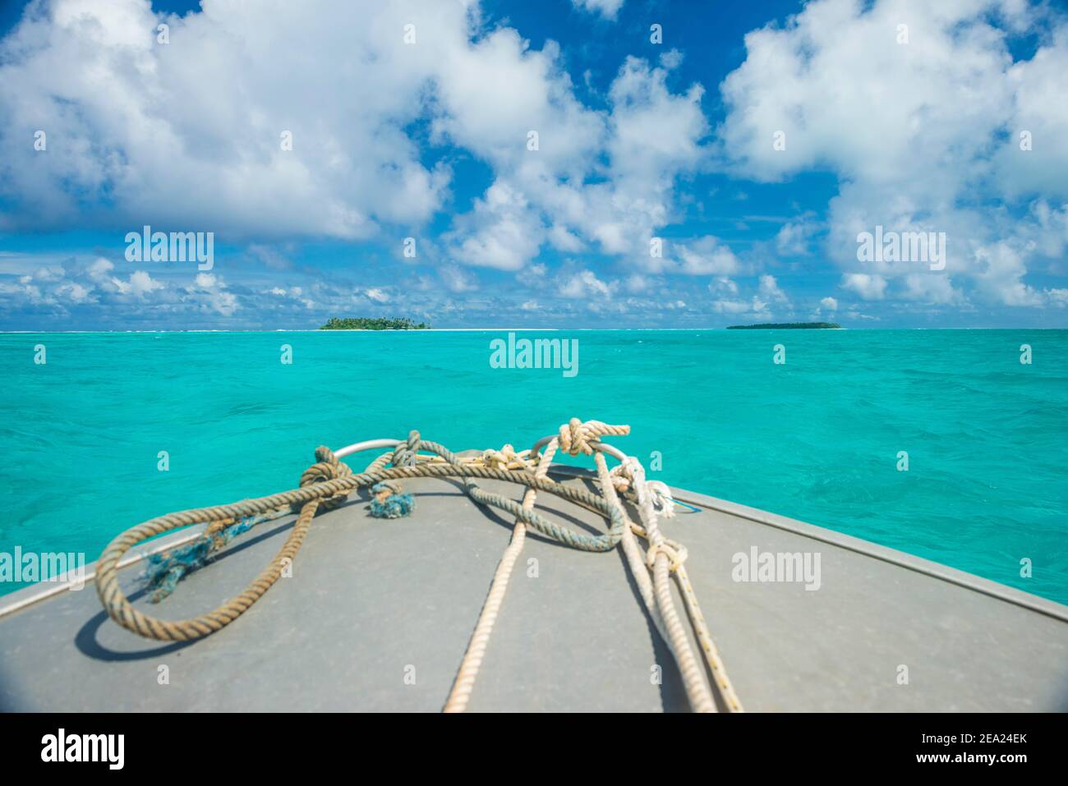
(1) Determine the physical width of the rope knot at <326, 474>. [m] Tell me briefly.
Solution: 0.081 meters, roughly.
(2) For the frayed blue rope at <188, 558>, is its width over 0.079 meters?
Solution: no
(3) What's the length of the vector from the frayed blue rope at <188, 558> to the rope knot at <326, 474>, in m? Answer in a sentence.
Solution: I get 0.213 meters.
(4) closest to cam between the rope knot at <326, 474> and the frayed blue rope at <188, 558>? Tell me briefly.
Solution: The frayed blue rope, it seems.
